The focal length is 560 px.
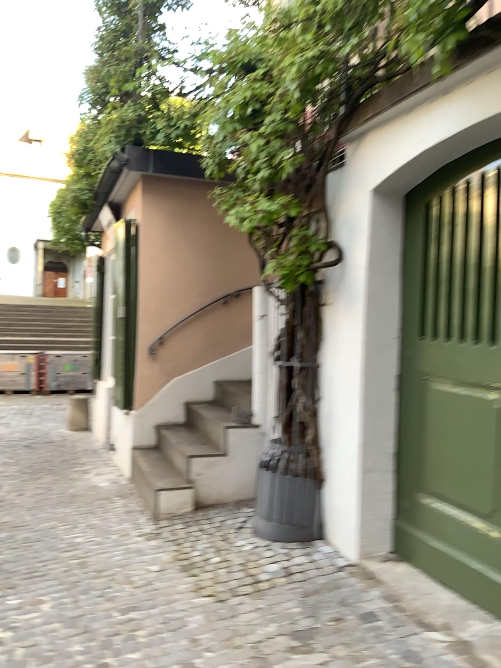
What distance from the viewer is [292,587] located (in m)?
2.51

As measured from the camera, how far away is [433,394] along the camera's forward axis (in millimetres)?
2631

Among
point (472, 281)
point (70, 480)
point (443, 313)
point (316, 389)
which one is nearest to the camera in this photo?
point (472, 281)

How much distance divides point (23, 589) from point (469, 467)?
2159 millimetres

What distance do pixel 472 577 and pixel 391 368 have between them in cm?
97

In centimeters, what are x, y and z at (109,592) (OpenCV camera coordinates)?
(-65, 124, 260)

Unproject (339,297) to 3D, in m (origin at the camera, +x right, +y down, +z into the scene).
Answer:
(0.49, -0.16, 3.06)

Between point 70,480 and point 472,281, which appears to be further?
point 70,480

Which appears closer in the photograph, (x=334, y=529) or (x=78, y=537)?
(x=334, y=529)

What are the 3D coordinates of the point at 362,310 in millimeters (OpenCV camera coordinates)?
(573, -82, 2824)

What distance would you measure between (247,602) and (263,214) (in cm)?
200

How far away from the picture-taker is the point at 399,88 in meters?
2.49

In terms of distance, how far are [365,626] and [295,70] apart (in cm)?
257

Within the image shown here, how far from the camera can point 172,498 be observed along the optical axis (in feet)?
11.8

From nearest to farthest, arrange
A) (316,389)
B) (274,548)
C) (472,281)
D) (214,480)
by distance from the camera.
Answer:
(472,281) < (274,548) < (316,389) < (214,480)

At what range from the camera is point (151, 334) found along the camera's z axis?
16.0ft

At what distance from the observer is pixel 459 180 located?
8.09 ft

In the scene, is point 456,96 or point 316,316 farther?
point 316,316

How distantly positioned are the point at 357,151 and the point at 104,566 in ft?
8.35

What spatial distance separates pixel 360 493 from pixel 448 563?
1.76ft

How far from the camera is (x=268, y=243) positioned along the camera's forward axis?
382 centimetres

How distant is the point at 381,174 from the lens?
2674 millimetres

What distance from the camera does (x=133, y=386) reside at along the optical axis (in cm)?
486
